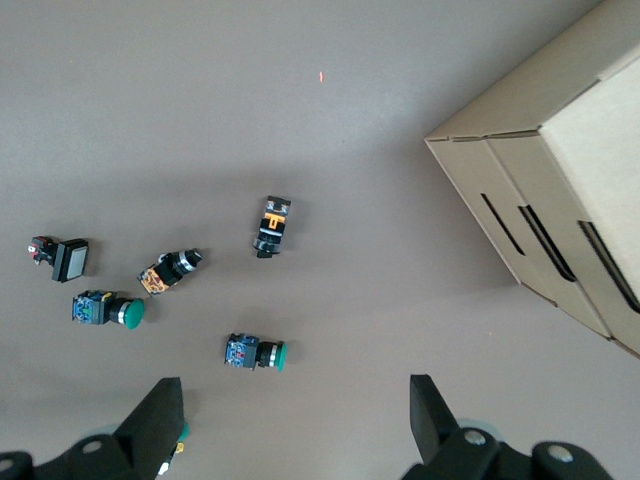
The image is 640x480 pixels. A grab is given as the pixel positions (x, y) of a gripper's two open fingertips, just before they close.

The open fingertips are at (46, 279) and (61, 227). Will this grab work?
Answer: Yes

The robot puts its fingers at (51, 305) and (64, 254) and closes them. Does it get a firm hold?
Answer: No

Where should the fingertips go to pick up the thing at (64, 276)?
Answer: [[32, 232], [88, 275]]

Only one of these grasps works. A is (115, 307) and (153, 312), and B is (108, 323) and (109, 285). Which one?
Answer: B

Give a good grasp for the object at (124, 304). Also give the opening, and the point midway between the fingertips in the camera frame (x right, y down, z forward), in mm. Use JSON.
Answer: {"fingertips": [[111, 324], [112, 284]], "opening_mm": 56, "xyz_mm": [-276, 83, 506]}

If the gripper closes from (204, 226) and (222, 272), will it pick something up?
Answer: No

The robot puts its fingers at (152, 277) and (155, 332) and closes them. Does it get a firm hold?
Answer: No

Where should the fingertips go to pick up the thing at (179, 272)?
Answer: [[159, 246], [187, 283]]

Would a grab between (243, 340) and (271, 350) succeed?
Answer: No

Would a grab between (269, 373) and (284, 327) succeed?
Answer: Yes

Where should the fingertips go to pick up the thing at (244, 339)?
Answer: [[240, 370], [266, 329]]

